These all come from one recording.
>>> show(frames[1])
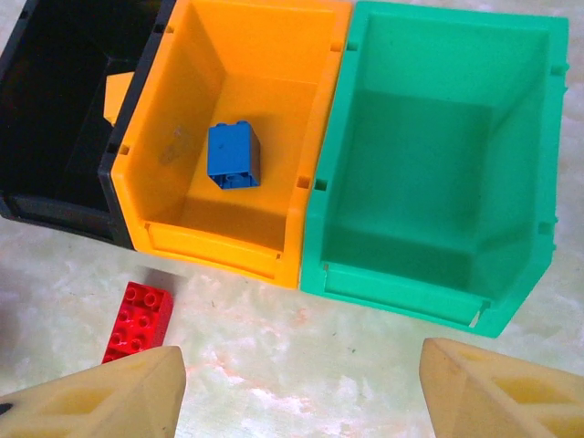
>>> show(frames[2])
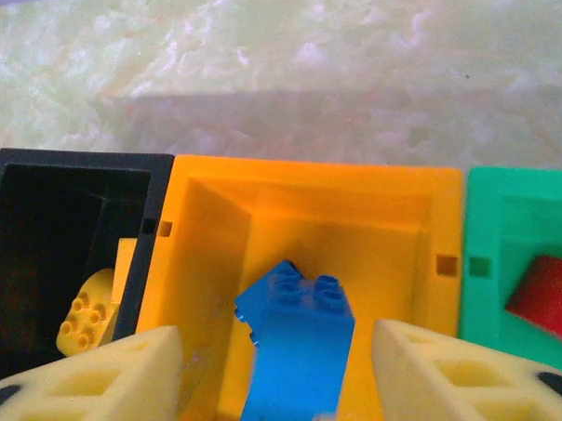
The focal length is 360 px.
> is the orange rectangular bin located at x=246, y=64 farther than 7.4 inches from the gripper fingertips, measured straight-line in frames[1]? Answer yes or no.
Yes.
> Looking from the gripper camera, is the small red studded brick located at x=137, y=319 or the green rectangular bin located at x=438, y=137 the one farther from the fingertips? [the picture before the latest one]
The green rectangular bin.
